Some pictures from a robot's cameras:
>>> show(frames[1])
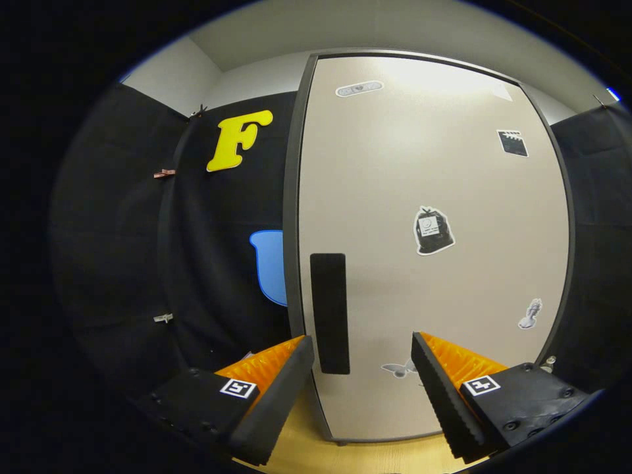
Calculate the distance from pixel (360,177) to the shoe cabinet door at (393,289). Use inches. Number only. 5
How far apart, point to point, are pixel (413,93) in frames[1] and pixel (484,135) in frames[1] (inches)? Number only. 4
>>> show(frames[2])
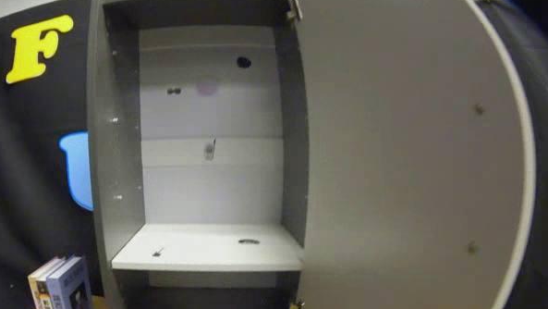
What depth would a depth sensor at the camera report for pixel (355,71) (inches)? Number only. 13
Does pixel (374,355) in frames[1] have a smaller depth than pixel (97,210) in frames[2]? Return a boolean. True
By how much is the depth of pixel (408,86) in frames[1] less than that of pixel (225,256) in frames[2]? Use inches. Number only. 12
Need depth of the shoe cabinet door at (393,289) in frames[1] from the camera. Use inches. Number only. 7
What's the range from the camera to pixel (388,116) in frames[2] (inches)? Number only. 11
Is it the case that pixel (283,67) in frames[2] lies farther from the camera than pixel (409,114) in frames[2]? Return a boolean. True
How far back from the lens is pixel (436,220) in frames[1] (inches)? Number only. 7
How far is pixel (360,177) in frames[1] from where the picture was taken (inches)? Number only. 8
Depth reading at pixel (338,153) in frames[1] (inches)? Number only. 8
